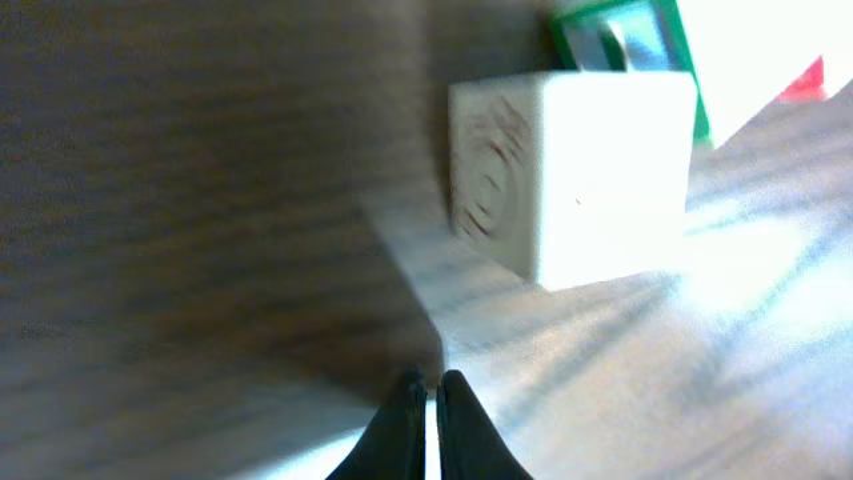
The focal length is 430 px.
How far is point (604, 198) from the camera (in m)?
0.062
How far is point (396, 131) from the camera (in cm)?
8.0
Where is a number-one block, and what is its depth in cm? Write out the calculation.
Position in the image: (573, 140)
Endpoints: (573, 72), (573, 286)
Apparent size = 286 - 72 = 214 px
True size ≈ 3.0 cm
Depth = focal length · true size / apparent size = 430 · 3.0 / 214 = 6.0 cm
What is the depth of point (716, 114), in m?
0.071
